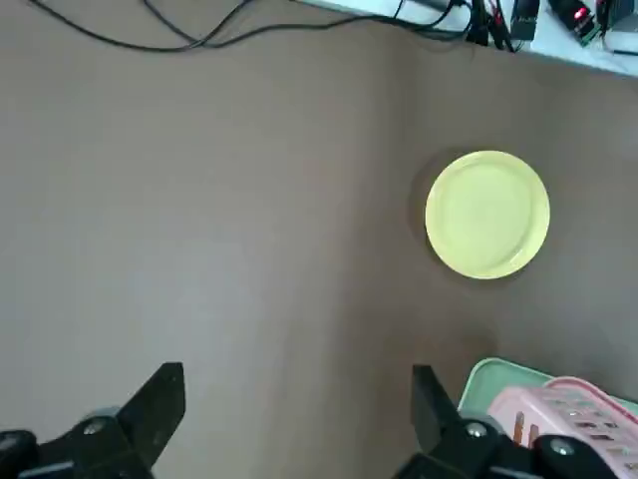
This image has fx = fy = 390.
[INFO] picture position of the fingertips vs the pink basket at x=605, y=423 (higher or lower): Higher
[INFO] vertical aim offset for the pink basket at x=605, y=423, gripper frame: Down by 4.9 inches
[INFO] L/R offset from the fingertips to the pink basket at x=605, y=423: Right by 9.9 inches
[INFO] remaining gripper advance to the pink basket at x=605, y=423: 6.5 inches
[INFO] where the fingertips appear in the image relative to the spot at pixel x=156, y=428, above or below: Above
